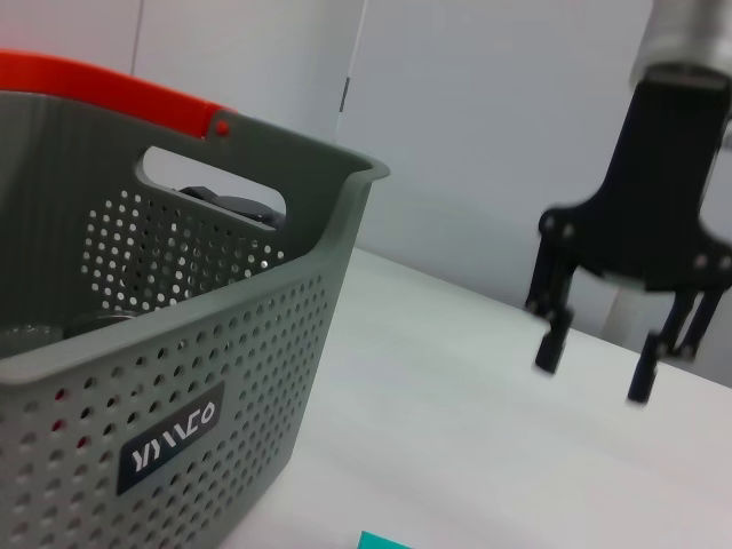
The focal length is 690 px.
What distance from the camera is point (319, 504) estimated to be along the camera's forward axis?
15.95 inches

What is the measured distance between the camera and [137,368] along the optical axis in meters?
0.223

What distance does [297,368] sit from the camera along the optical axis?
36.4 centimetres

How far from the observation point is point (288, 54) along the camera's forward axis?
29.57 inches

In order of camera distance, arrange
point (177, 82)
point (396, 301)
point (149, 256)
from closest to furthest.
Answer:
point (149, 256) → point (177, 82) → point (396, 301)

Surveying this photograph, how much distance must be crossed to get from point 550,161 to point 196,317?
69.7 centimetres

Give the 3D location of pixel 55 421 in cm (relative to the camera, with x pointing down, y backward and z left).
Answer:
(4.0, -19.8, 8.5)

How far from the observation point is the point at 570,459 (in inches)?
20.98

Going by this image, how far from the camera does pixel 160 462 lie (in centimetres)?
25.6

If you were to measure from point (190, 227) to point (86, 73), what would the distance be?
0.116 meters

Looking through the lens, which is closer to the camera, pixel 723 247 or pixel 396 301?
pixel 723 247

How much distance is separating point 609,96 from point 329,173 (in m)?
0.521

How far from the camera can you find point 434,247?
3.015 ft

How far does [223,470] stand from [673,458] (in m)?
0.424

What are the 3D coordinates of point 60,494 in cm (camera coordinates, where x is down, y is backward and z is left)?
(6.5, -21.2, 9.0)

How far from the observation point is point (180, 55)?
0.590 m

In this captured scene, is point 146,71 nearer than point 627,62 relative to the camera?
Yes

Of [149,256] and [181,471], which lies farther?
[149,256]

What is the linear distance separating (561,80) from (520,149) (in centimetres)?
8.9

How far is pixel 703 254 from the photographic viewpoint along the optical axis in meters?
0.318

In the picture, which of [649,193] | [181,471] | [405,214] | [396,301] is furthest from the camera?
[405,214]

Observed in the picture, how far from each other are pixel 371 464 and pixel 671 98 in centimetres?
27.9

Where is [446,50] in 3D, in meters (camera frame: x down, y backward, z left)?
(-0.277, -0.851, -0.107)
